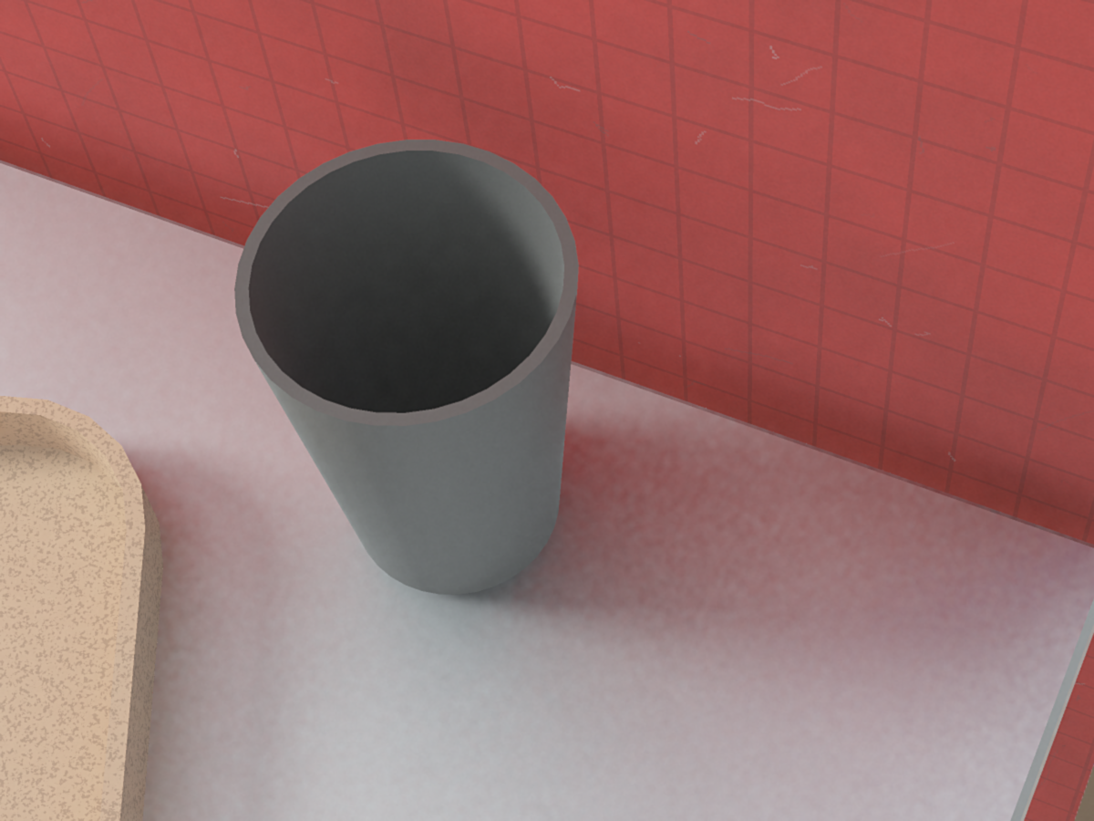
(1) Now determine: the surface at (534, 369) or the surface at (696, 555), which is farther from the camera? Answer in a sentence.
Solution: The surface at (696, 555) is the farther one.
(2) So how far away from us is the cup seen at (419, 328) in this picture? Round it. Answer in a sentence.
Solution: I'd say 54 cm.
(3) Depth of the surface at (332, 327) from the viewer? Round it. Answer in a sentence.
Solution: I'd estimate 52 cm.
